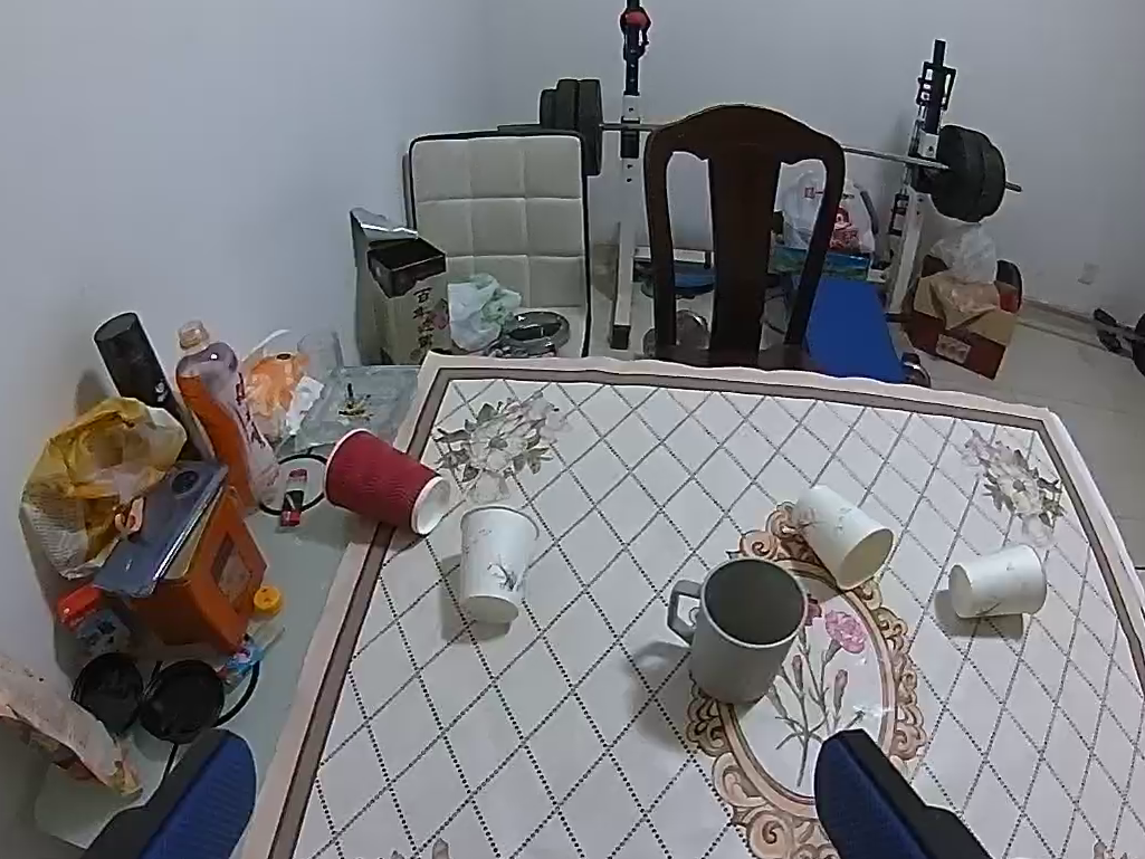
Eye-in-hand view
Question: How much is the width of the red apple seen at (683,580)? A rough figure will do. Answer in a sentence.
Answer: I can't see the red apple here.

Question: How far back from the lens is the white cup seen at (493,559)? A rough figure will do. Tell me briefly.
Answer: Maybe 0.60 m.

Question: Where in the image do you see the yellow bag, and how far from the camera (in m)?
Answer: (101,467), 0.56 m

Question: Can you see the orange box? Answer yes or no.
Answer: yes

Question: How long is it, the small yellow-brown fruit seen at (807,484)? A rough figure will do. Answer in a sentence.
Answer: This photo doesn't show any small yellow-brown fruit.

Question: Where in the image can you see the red paper cup?
Answer: (383,480)

